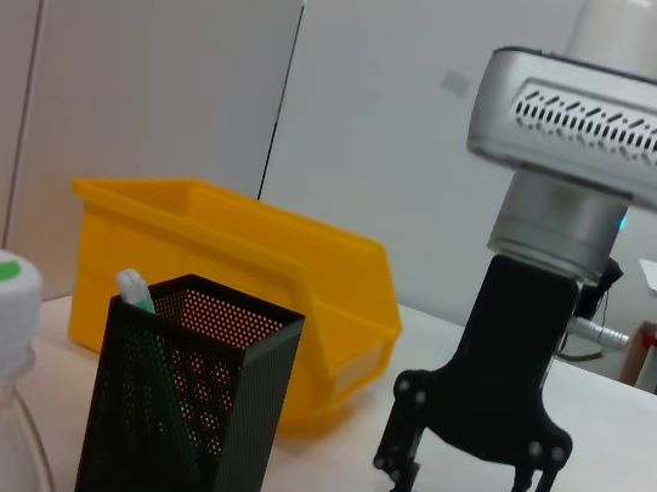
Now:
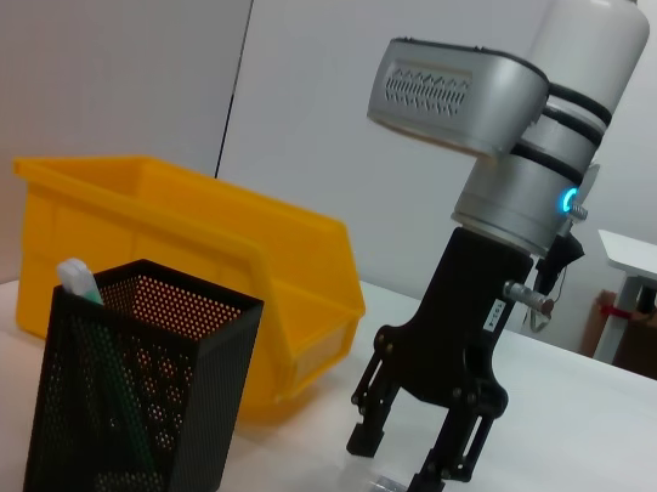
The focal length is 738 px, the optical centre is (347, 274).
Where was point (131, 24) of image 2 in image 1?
[183, 54]
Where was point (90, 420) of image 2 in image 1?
[140, 425]
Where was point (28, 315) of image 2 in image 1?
[80, 327]
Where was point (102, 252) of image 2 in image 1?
[153, 267]
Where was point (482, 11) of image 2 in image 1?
[522, 41]
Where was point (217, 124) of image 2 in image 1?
[261, 149]
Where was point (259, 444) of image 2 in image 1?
[297, 456]
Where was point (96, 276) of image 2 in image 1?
[149, 287]
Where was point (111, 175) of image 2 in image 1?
[161, 196]
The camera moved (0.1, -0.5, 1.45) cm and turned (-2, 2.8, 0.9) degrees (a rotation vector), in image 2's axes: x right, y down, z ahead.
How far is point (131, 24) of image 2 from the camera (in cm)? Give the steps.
Same point in image 1: (183, 54)
Lens distortion: small
Corrected for the turn = (183, 54) rotated by (2, -2.8, -0.9) degrees = (139, 26)
Shift in x = 139 − 131 = 8 px, too small to triangulate
Depth by eye ≈ 66.7 cm
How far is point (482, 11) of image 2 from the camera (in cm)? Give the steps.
Same point in image 1: (522, 41)
Lens distortion: small
Corrected for the turn = (522, 41) rotated by (2, -2.8, -0.9) degrees = (482, 12)
Shift in y = 12 − 11 = 1 px, too small to triangulate
Depth by eye ≈ 79.7 cm
